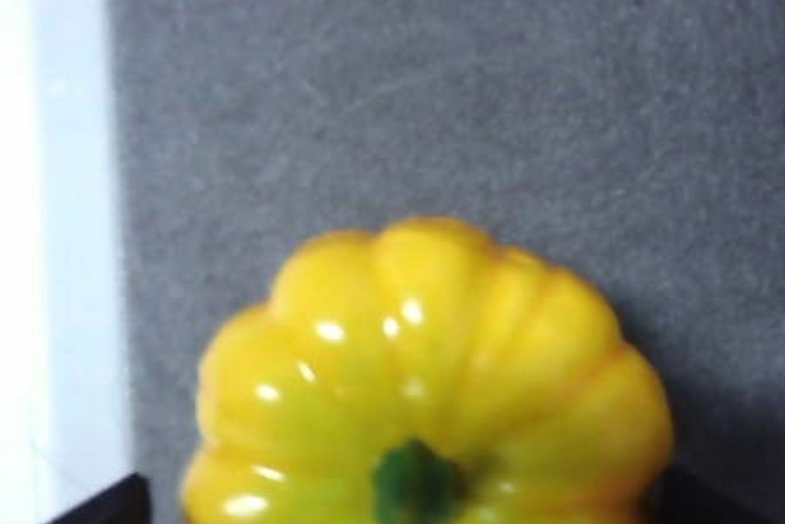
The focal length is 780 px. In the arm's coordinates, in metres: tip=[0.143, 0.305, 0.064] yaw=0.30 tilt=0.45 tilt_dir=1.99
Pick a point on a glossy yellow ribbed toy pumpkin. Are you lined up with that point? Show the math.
Glossy yellow ribbed toy pumpkin: pixel (425, 467)
Going straight down, the gripper lands at: (410, 497)
Error right in the image ≈ 0.003 m
Error up in the image ≈ 0.006 m
Image right, in the arm's axes = (cos(yaw), sin(yaw)) = (cos(0.30), sin(0.30)) = (0.955, 0.296)
Image up, in the arm's axes = (-sin(yaw), cos(yaw)) = (-0.296, 0.955)
Move = error right * image right + error up * image up = 0.003 * (0.955, 0.296) + 0.006 * (-0.296, 0.955) = (0.001, 0.007) m
Goal = tip + move = (0.143, 0.305) + (0.001, 0.007) = (0.144, 0.312) m
Length of the move = sqrt(0.001^2 + 0.007^2) = 0.007 m
Lined up (within 0.02 m)? 0.007 < 0.02, so yes
